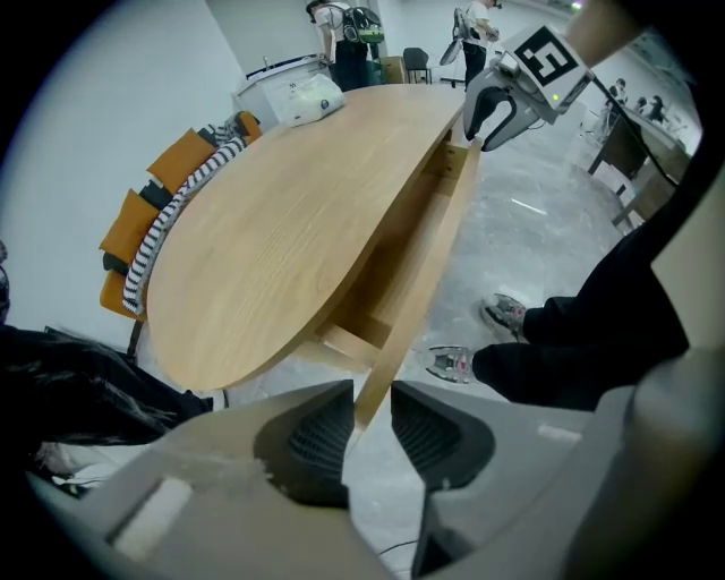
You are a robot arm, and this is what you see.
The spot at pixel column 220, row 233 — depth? 16.1 centimetres.
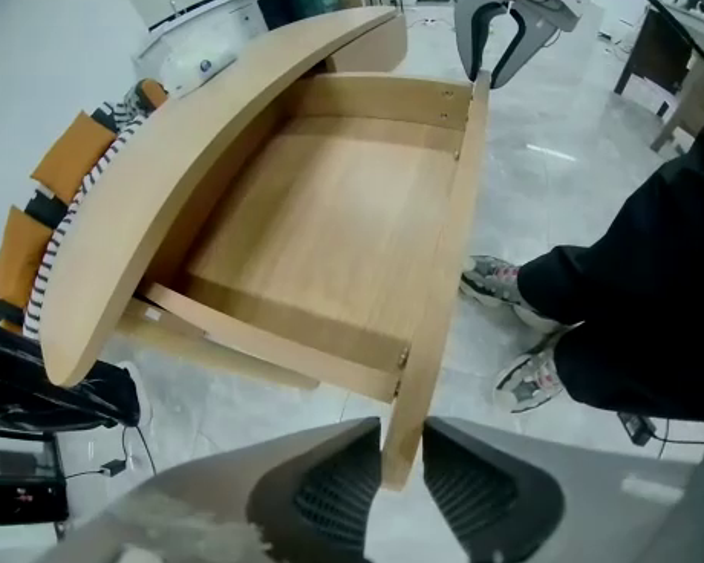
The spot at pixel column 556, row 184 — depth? 55.2 centimetres.
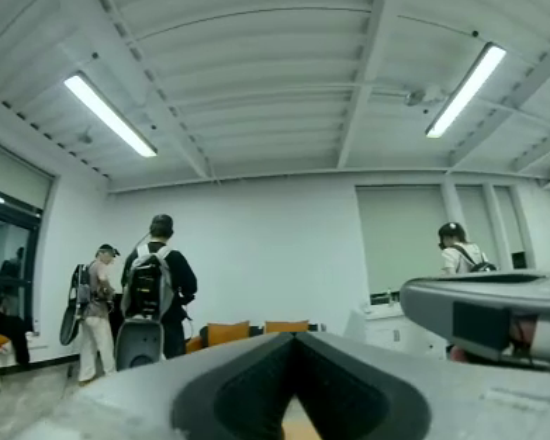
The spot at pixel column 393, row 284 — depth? 244.8 centimetres.
